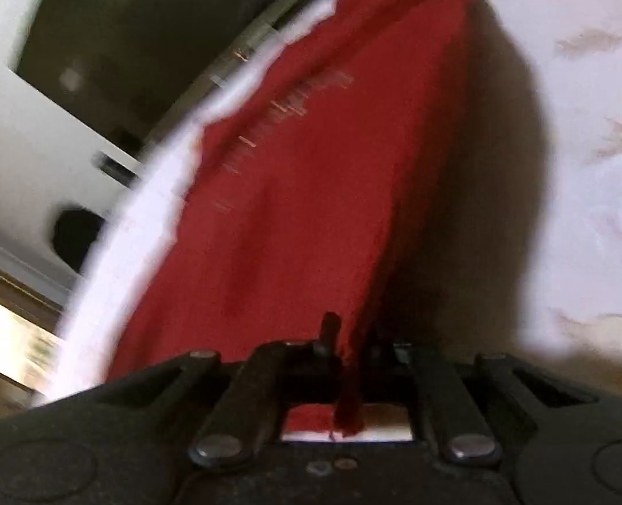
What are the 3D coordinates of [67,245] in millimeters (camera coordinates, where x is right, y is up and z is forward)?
(-1558, 17, 2414)

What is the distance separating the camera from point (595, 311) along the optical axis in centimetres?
12.8

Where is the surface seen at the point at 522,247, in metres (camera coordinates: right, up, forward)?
(0.089, 0.001, 0.166)

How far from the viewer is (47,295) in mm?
3054

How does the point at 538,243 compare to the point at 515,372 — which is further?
the point at 538,243

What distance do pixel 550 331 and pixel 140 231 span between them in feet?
2.433

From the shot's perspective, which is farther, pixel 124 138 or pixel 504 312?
pixel 124 138

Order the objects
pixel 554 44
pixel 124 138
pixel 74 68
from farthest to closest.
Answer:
pixel 124 138, pixel 74 68, pixel 554 44

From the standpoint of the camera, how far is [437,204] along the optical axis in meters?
0.216

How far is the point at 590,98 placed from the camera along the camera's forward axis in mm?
167

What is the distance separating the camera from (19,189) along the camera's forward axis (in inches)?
85.67

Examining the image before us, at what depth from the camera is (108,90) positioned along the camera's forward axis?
4.245 ft

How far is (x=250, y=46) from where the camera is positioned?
1.147m

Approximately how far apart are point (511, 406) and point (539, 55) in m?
0.221

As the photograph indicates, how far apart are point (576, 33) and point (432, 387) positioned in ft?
0.751

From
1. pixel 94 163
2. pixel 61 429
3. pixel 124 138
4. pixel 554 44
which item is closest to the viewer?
pixel 61 429

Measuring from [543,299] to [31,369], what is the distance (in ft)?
13.168

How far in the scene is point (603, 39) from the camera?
0.172 m

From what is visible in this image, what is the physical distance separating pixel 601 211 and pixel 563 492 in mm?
138

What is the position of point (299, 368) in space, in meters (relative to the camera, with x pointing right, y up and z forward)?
(-0.003, -0.028, 0.100)

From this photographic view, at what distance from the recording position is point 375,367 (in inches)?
3.97

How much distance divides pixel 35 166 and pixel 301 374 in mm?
2524
